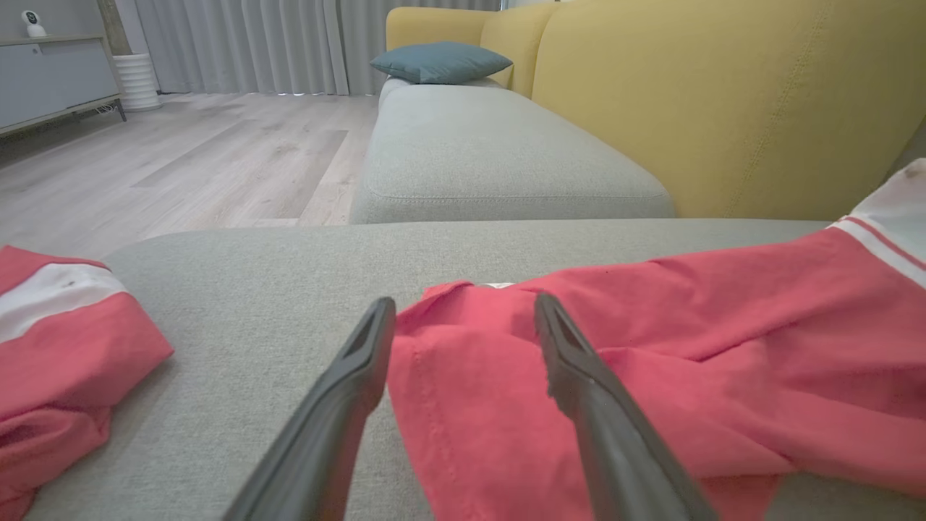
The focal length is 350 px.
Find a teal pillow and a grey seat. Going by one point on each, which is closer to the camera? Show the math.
Teal pillow: pixel (442, 62), depth ≈ 145.3 cm
Grey seat: pixel (255, 295), depth ≈ 26.1 cm
Comparison: 26.1 < 145.3
Answer: grey seat
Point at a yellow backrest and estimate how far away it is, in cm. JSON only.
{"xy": [754, 95], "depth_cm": 50.6}
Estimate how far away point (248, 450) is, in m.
0.165
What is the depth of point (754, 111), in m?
0.511
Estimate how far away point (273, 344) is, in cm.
22.0
